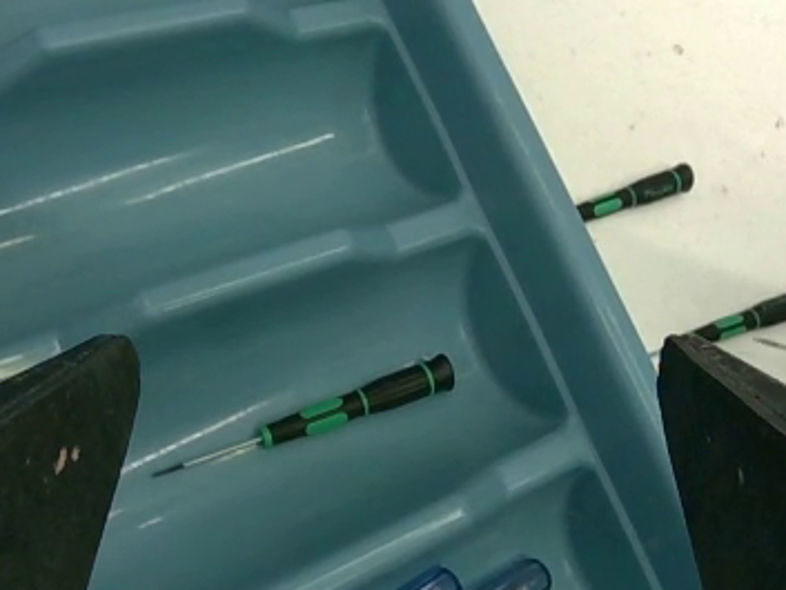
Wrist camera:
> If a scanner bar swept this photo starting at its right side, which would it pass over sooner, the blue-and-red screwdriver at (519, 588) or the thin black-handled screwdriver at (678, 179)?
The thin black-handled screwdriver.
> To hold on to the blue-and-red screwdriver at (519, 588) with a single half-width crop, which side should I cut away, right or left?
Left.
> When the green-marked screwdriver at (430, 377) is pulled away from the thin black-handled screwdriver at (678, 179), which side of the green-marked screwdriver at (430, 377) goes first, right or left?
Left.
